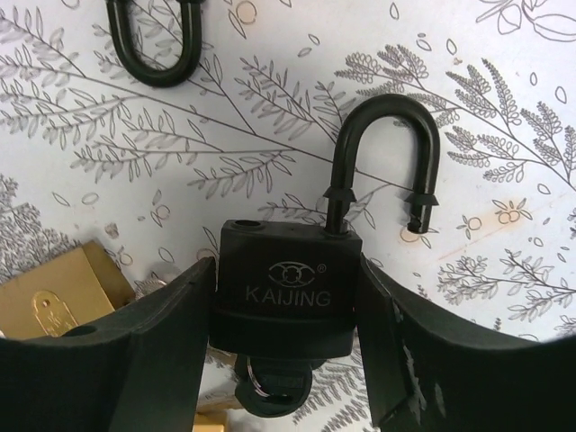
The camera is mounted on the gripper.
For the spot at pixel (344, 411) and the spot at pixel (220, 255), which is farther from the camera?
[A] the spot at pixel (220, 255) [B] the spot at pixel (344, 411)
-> B
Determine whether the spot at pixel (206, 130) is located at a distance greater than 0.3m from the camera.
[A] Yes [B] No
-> B
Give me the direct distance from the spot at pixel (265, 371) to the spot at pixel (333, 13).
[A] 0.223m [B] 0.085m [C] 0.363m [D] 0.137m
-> D
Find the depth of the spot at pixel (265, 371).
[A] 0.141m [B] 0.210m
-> A
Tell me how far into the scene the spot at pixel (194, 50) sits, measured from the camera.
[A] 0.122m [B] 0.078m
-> A
